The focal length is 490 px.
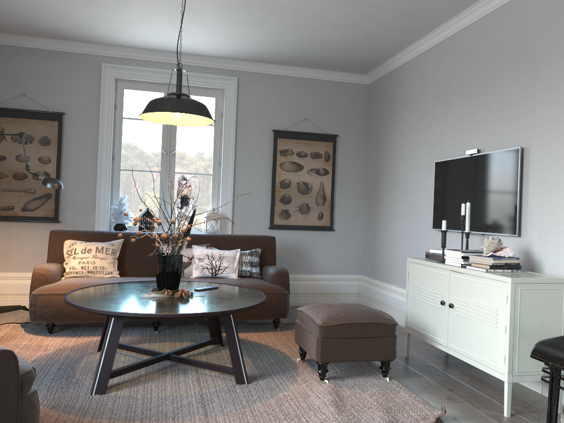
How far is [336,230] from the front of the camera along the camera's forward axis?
5.79m

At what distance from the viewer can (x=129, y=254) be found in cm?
460

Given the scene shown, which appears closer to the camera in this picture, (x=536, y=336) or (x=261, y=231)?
(x=536, y=336)

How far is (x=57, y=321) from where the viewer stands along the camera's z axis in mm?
3817

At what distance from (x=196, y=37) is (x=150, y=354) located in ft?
9.89

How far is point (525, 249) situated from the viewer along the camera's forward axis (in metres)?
3.27

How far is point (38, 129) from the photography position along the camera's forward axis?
16.3ft

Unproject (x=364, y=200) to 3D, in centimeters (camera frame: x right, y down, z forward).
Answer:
(99, -10, 588)

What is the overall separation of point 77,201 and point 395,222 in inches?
131

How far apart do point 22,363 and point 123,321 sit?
3.13ft

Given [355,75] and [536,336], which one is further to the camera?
[355,75]

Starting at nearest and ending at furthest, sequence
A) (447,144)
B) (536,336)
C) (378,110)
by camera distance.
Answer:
(536,336) < (447,144) < (378,110)

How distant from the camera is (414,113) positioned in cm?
479

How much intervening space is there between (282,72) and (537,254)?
3.48 m

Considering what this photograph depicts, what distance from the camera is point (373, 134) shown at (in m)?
5.71

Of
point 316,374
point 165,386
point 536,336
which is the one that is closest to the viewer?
point 536,336

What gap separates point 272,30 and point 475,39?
176cm

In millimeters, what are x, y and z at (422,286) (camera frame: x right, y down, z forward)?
(1016, 568, 3539)

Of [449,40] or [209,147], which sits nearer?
[449,40]

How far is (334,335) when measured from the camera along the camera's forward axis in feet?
9.89

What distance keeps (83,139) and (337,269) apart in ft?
10.4

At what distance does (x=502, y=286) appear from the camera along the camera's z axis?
272 centimetres

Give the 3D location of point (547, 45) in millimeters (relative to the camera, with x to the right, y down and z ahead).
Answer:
(1713, -1052, 3156)
